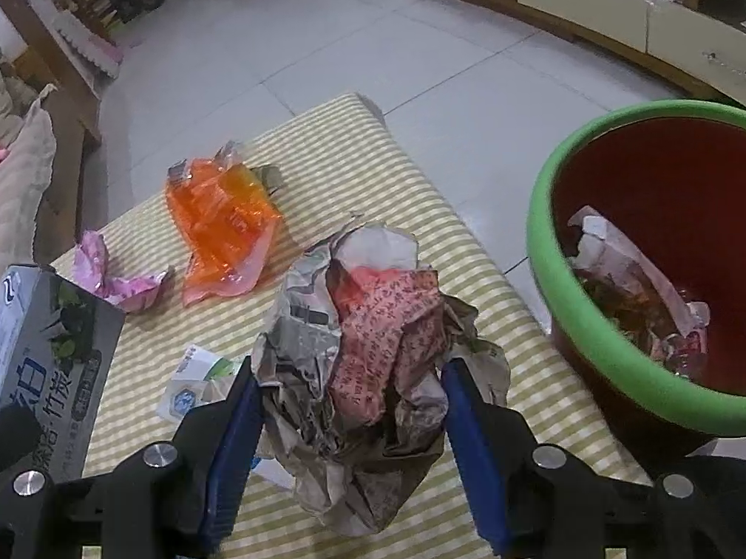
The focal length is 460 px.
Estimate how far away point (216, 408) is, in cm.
9.5
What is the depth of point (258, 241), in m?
0.314
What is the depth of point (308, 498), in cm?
12.2
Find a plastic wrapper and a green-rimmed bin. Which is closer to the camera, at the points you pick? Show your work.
Plastic wrapper: at (225, 215), depth ≈ 31.6 cm
Green-rimmed bin: at (719, 196), depth ≈ 28.7 cm
Comparison: 28.7 < 31.6
Answer: green-rimmed bin
